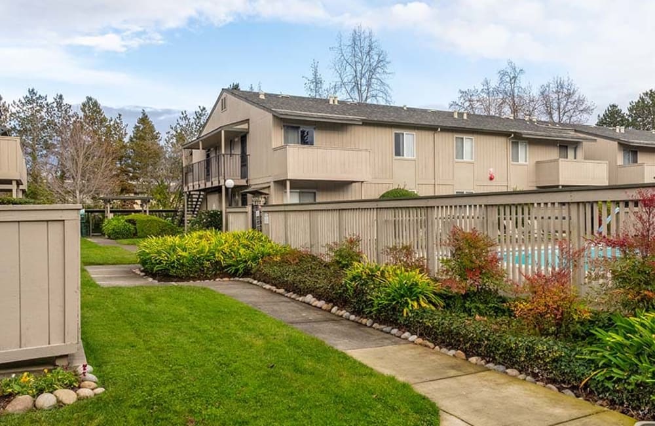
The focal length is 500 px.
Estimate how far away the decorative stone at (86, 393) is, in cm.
412.5
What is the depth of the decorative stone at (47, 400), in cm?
392.8
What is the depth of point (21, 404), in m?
3.87
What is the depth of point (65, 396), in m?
4.03
